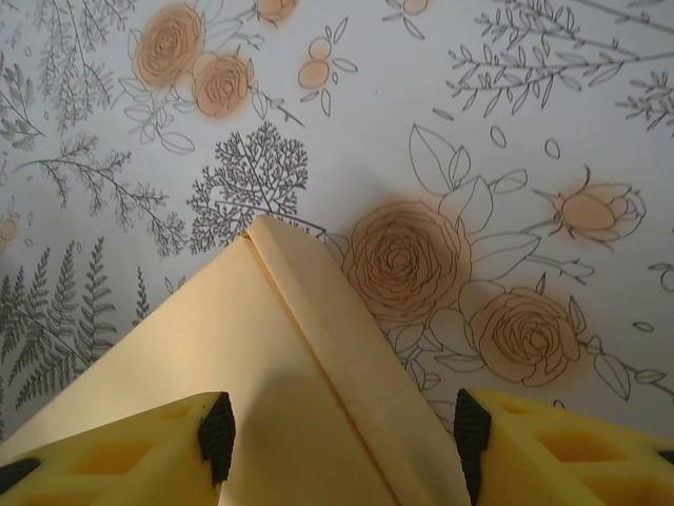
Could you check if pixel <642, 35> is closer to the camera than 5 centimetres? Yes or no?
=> No
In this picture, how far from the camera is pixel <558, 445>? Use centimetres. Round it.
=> Estimated at 7 centimetres.
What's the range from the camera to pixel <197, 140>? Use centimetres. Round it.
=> Estimated at 17 centimetres.
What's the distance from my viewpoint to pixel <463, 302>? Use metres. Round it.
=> Roughly 0.12 metres from the viewpoint.
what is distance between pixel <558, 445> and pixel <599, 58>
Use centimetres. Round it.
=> ~11 centimetres
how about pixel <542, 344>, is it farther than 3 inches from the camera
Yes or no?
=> Yes
